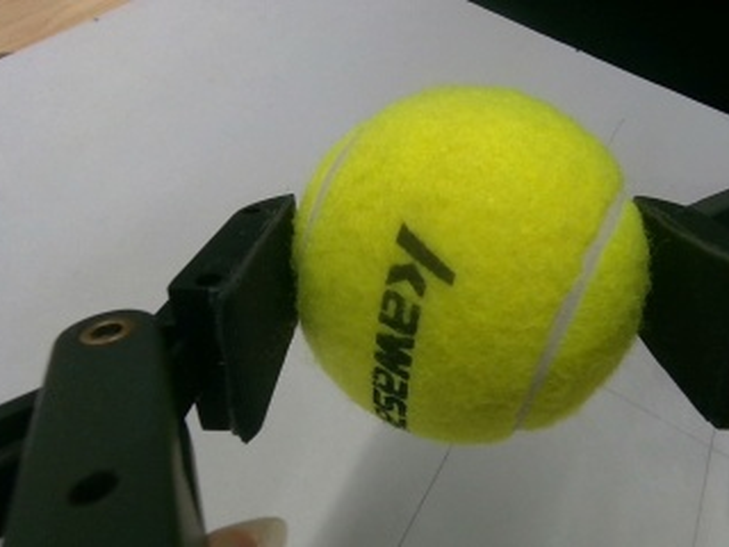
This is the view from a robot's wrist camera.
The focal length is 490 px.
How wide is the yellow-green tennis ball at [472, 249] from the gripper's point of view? roughly 64 millimeters
